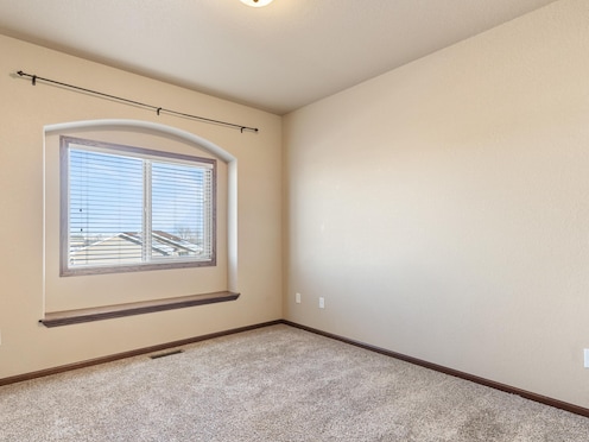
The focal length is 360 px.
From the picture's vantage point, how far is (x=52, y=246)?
3.18m

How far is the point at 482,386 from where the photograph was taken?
2762 mm

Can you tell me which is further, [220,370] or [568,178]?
[220,370]

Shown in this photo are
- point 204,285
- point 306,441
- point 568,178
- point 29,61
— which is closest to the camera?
point 306,441

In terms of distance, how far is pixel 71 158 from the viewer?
333 cm

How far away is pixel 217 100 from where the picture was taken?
13.6ft

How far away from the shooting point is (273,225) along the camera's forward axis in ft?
15.3

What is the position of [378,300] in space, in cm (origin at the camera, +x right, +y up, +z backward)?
(84, -79, -359)

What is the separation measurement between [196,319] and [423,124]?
305cm

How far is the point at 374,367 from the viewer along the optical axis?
315 cm

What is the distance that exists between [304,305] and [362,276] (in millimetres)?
1024

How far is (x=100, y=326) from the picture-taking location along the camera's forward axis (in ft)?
10.6

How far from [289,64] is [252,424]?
295 cm

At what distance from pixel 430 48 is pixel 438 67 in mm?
174

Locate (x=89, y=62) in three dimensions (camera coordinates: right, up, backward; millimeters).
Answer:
(-1862, 1438, -3205)

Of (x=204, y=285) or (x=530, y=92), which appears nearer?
(x=530, y=92)

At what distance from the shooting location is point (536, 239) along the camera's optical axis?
2558mm

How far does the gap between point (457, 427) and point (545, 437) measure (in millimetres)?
465

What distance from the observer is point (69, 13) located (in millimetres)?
2507

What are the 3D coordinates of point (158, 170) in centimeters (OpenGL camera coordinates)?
(-152, 56, -395)

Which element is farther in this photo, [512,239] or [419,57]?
[419,57]

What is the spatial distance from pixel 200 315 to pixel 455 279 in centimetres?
263

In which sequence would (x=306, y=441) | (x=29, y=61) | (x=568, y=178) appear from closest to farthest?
(x=306, y=441) < (x=568, y=178) < (x=29, y=61)
